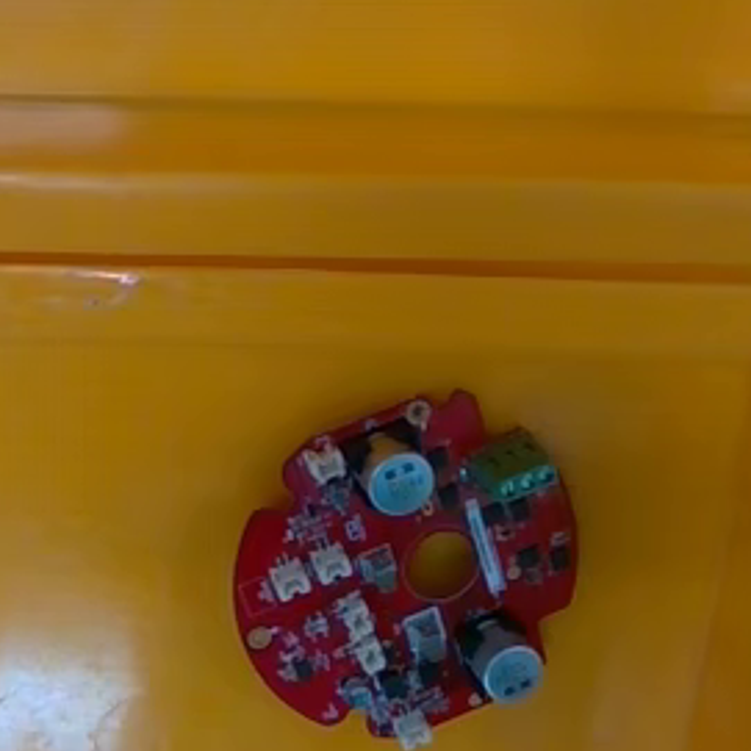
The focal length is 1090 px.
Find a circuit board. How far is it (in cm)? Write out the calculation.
Pixel: (339, 594)
Opposite edges: (248, 647), (566, 497)
Size in the image = sqrt((566 - 248)^2 + (647 - 497)^2) = 352 px
Real size: about 8.9 cm
Depth = focal length * real size / size in the image = 1090 * 8.9 / 352 = 27.6 cm
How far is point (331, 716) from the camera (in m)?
0.282
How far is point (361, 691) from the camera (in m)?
0.280
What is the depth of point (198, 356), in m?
0.266
